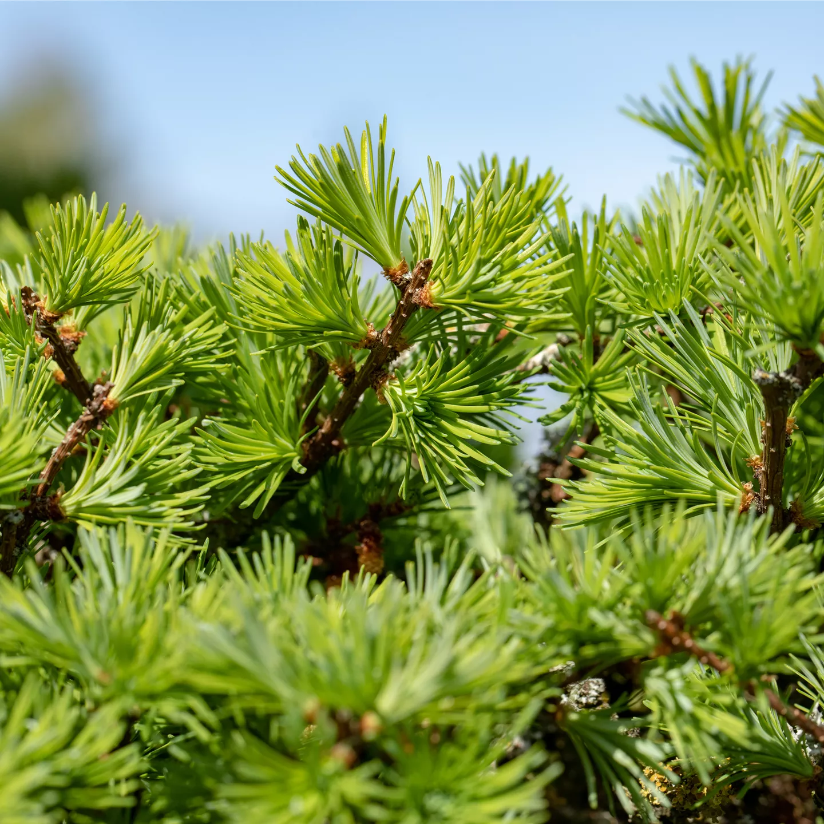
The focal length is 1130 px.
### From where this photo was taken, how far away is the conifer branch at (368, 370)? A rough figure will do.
I'd say 18 cm.

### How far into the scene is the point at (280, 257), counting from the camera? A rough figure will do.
Depth: 18 cm.

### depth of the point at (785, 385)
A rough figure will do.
Its depth is about 15 cm.

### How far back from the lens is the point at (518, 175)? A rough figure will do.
Somewhere near 22 cm.

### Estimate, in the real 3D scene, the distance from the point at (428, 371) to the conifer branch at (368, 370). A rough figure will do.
Roughly 1 cm.

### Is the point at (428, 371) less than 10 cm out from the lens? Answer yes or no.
no

